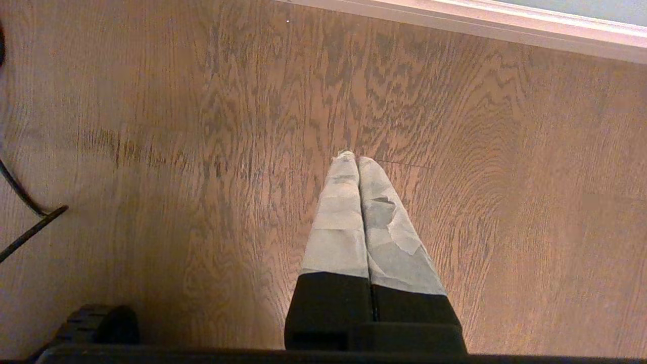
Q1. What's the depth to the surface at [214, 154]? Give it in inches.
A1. 20.3 in

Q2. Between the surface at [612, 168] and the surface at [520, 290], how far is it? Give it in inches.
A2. 10.1 in

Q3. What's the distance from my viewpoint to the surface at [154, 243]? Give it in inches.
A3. 21.0 in

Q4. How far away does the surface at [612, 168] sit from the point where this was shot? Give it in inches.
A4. 21.2 in

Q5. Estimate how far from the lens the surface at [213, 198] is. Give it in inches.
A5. 20.7 in

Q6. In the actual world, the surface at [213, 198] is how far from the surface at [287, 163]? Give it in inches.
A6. 5.3 in

